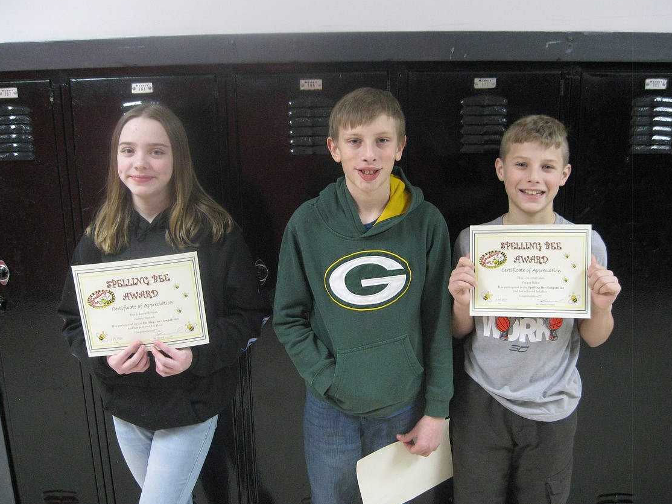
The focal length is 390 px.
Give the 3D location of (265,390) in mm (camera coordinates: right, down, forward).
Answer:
(-315, 614, 1748)

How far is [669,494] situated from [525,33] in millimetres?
2142

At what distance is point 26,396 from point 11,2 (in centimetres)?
183

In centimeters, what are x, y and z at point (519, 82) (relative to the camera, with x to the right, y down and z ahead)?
(74, -68, 159)

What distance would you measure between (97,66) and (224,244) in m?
0.91

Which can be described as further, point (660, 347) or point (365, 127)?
point (660, 347)

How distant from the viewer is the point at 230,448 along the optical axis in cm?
178

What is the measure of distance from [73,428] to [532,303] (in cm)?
201

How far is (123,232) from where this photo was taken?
139 centimetres

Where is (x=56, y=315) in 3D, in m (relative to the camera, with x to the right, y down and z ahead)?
(-1.23, 0.28, 1.74)

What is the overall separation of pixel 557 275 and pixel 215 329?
3.78ft

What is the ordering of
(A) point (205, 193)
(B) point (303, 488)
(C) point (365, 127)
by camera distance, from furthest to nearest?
(B) point (303, 488) → (A) point (205, 193) → (C) point (365, 127)

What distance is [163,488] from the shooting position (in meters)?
1.33

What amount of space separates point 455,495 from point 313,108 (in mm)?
1576

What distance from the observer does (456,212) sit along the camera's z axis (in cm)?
167

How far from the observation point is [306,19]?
184 cm

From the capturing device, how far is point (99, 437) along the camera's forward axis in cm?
179

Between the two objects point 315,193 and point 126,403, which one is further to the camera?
point 315,193

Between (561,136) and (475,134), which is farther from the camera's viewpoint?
(475,134)

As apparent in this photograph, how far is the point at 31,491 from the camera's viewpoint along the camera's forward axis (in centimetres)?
187

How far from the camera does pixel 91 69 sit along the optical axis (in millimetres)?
1599

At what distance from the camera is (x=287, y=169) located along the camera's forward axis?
5.38 ft

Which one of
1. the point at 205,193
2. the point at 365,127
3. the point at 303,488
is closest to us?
the point at 365,127
